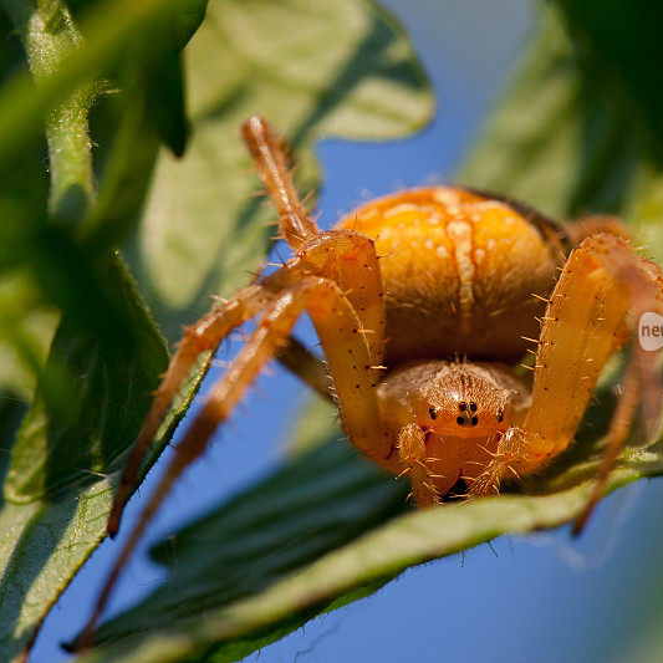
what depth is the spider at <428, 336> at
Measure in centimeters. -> Approximately 7.2 centimetres.
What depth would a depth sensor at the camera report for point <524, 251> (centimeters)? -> Approximately 7.1 centimetres.
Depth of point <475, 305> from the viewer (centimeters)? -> Approximately 7.1 centimetres.
